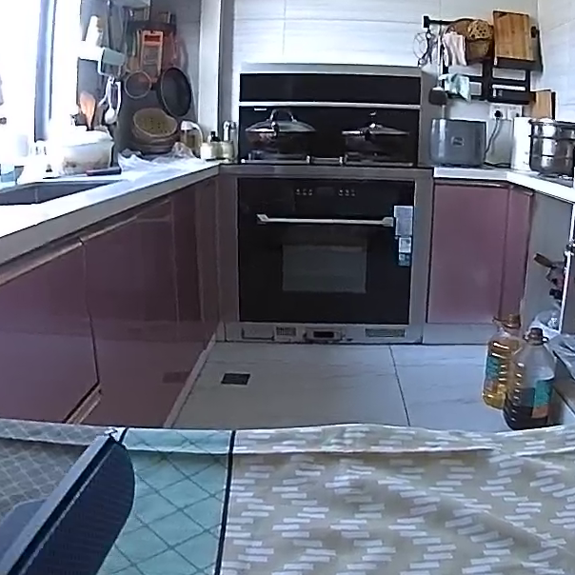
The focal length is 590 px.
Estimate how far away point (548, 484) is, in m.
0.37
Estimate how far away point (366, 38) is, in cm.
282.9
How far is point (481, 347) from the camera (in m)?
2.60
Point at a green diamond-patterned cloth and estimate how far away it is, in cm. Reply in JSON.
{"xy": [135, 572], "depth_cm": 26.9}
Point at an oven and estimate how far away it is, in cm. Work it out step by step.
Location: (330, 253)
Opposite edges: (236, 253), (424, 255)
Apparent size = √((424 - 236)² + (255 - 253)²) = 188 px
Actual size ≈ 81.6 cm
Distance = focal length · actual size / apparent size = 590 · 81.6 / 188 = 256.1 cm
